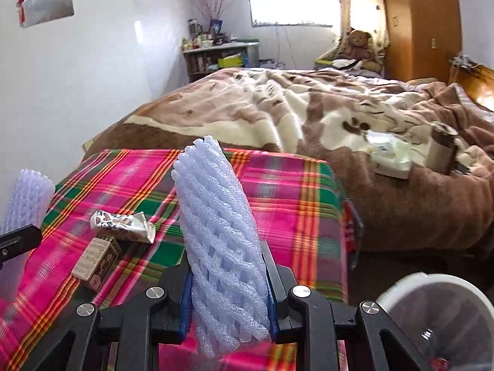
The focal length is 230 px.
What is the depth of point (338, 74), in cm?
128.2
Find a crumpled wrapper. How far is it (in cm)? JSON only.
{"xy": [124, 225], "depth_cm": 26.9}
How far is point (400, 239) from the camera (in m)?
0.414
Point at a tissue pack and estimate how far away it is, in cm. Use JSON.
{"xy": [392, 155], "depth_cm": 42.4}
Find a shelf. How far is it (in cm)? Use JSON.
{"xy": [218, 53], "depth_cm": 216.7}
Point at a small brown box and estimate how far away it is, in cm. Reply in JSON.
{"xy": [97, 262], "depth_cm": 23.7}
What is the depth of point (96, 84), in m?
1.283
